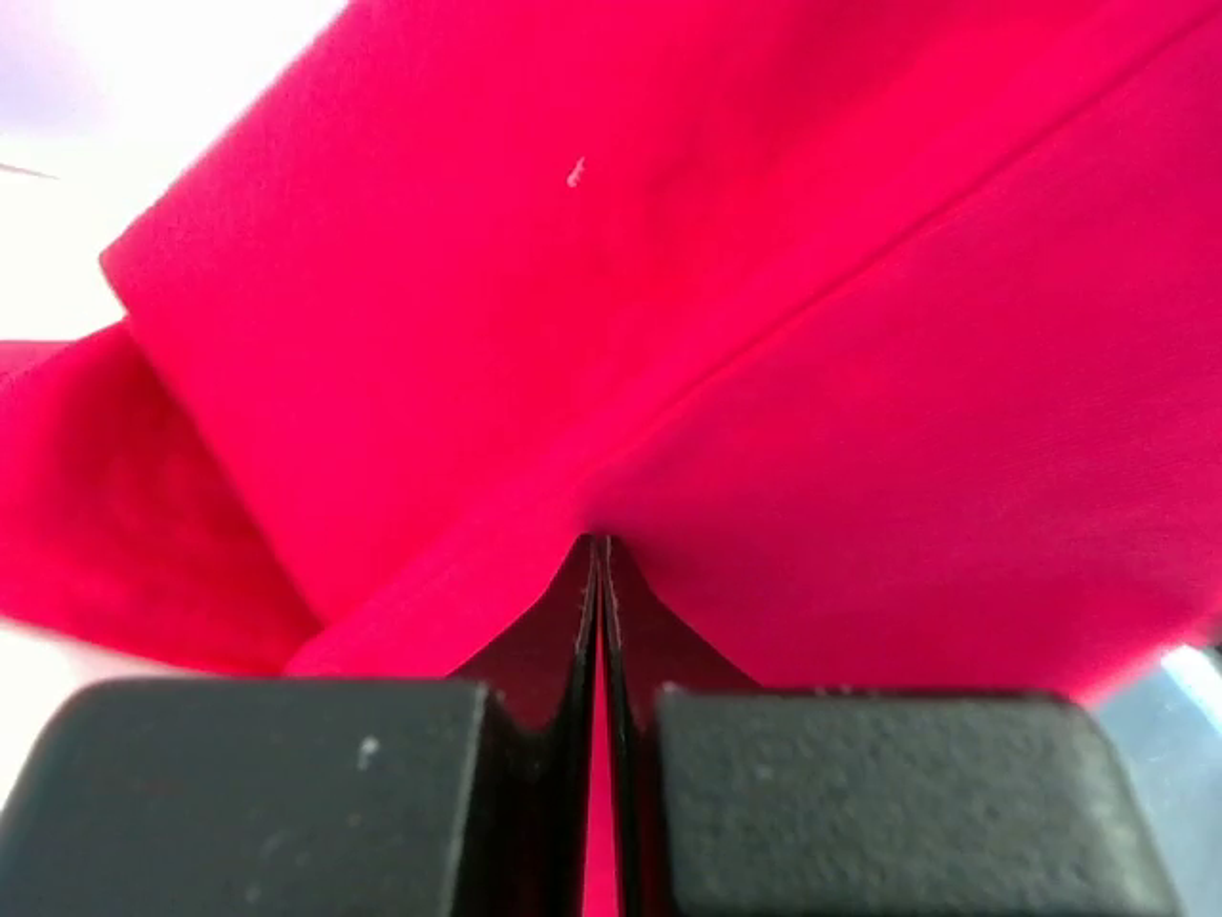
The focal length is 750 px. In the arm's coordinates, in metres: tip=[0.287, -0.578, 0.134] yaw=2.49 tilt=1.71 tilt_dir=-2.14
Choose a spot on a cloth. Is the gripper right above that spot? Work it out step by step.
Cloth: pixel (821, 300)
Going straight down, the gripper lands at: (595, 554)
Error right in the image ~ 0.006 m
Error up in the image ~ 0.010 m
Image right, in the arm's axes = (cos(yaw), sin(yaw)) = (cos(2.49), sin(2.49)) = (-0.795, 0.606)
Image up, in the arm's axes = (-sin(yaw), cos(yaw)) = (-0.606, -0.795)
Move = error right * image right + error up * image up = 0.006 * (-0.795, 0.606) + 0.010 * (-0.606, -0.795) = (-0.011, -0.004) m
Goal = tip + move = (0.287, -0.578) + (-0.011, -0.004) = (0.276, -0.582) m
Length of the move = sqrt((-0.011)**2 + (-0.004)**2) = 0.012 m
Lined up (within 0.02 m)? 0.012 < 0.02, so yes
